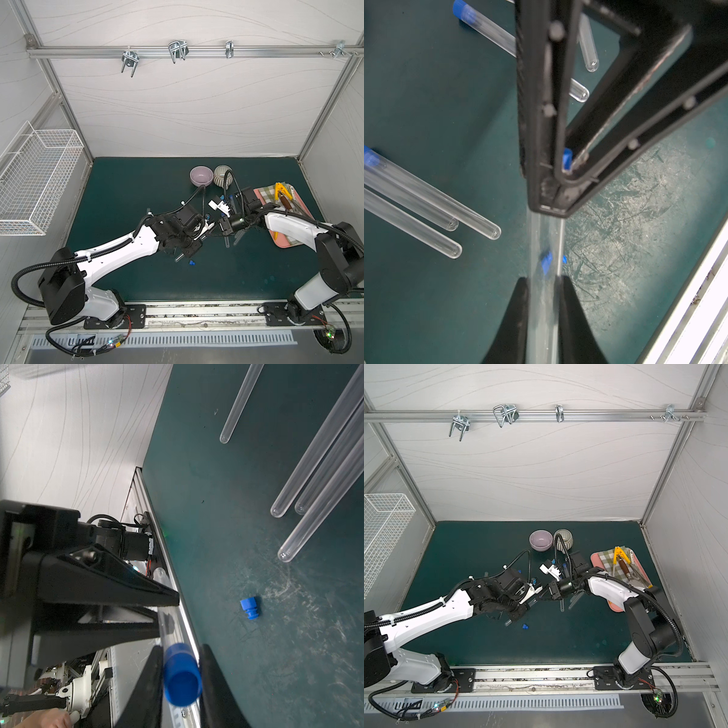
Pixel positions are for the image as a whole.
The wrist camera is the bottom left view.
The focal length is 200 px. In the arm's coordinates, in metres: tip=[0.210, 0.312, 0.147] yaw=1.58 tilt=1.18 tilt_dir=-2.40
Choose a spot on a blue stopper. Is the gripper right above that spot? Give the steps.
Blue stopper: at (181, 674)
Where the gripper would land: (327, 638)
Error right in the picture ≈ 0.018 m, after correcting for the viewing angle (in raw pixels, the point is left of the landing spot)
Error up in the picture ≈ 0.000 m
Picture right, in the arm's axes = (cos(yaw), sin(yaw)) = (cos(1.58), sin(1.58)) = (-0.009, 1.000)
Picture up, in the arm's axes = (-sin(yaw), cos(yaw)) = (-1.000, -0.009)
Move = error right · picture right + error up · picture up = 0.018 · (-0.009, 1.000) + 0.000 · (-1.000, -0.009) = (0.000, 0.018) m
Target = tip + move = (0.210, 0.312) + (0.000, 0.018) = (0.210, 0.330) m
Distance to move = √(0.000² + 0.018²) = 0.018 m
Lined up (within 0.02 m)? 0.018 < 0.02, so yes
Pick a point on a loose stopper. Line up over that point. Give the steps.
Loose stopper: at (250, 607)
Where the gripper would land: (327, 638)
Error right in the picture ≈ -0.064 m
Error up in the picture ≈ 0.023 m
Picture right, in the arm's axes = (cos(yaw), sin(yaw)) = (cos(1.58), sin(1.58)) = (-0.009, 1.000)
Picture up, in the arm's axes = (-sin(yaw), cos(yaw)) = (-1.000, -0.009)
Move = error right · picture right + error up · picture up = -0.064 · (-0.009, 1.000) + 0.023 · (-1.000, -0.009) = (-0.022, -0.064) m
Target = tip + move = (0.210, 0.312) + (-0.022, -0.064) = (0.188, 0.248) m
Distance to move = √((-0.022)² + (-0.064)²) = 0.068 m
Lined up before moving (within 0.02 m)? 0.068 ≥ 0.02, so no
